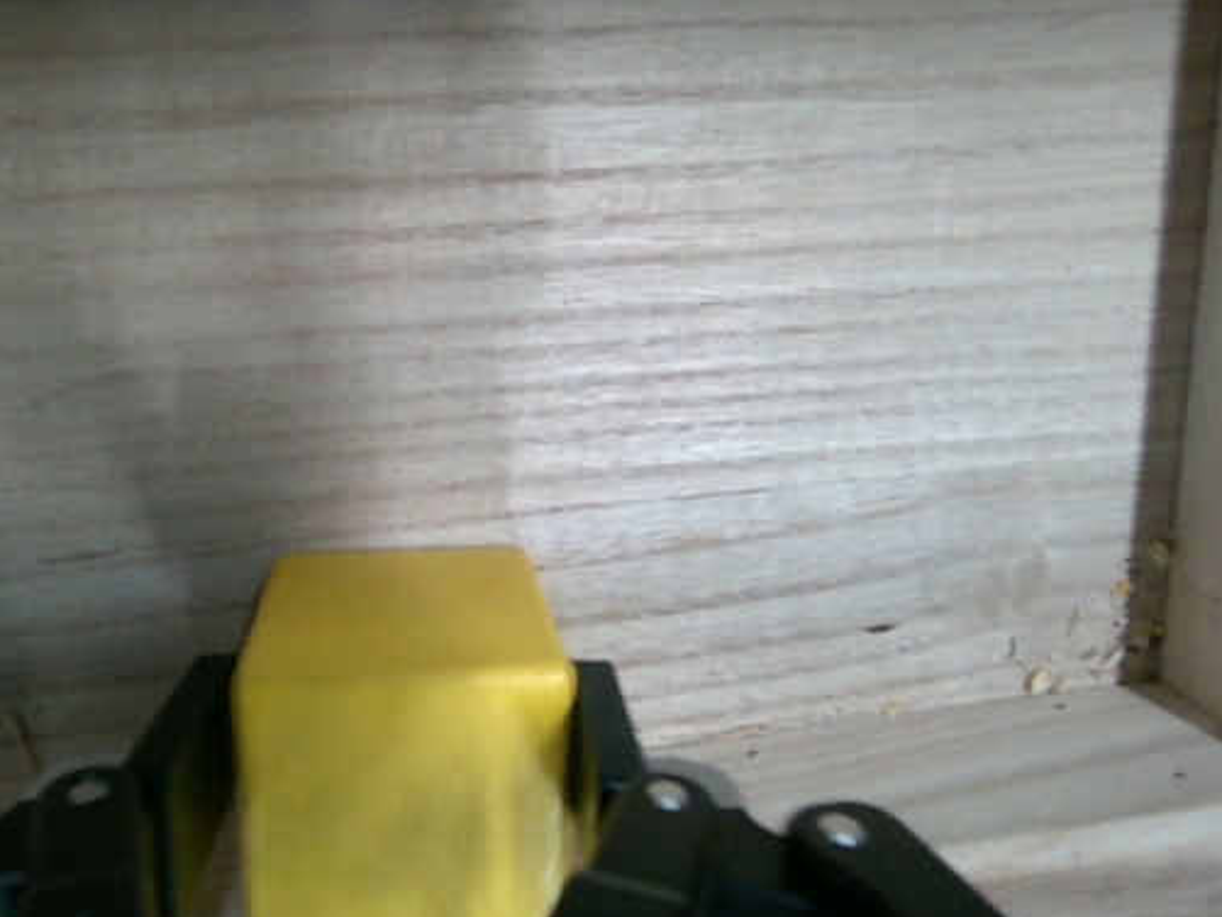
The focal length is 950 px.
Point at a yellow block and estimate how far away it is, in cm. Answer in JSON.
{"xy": [396, 740], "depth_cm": 13.3}
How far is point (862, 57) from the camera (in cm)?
17.2
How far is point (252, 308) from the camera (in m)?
0.166
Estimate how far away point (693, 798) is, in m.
0.113
